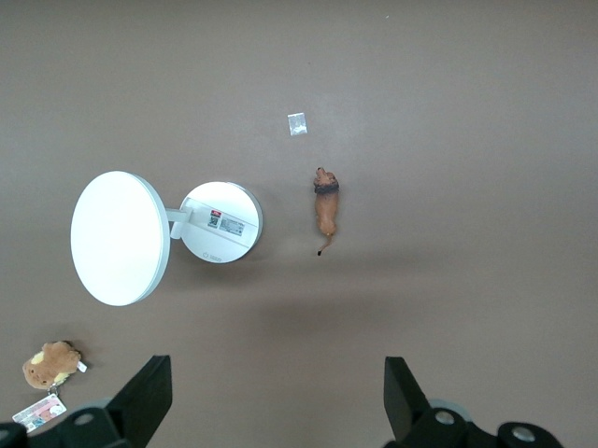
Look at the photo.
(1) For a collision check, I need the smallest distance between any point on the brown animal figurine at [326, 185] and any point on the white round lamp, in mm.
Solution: 78
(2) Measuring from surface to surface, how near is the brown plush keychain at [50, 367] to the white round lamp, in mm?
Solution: 256
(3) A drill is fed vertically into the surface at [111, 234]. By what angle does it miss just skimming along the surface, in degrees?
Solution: 72
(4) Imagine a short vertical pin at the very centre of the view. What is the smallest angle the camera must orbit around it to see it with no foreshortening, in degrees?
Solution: 83
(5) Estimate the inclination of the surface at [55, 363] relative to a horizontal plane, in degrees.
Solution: 29
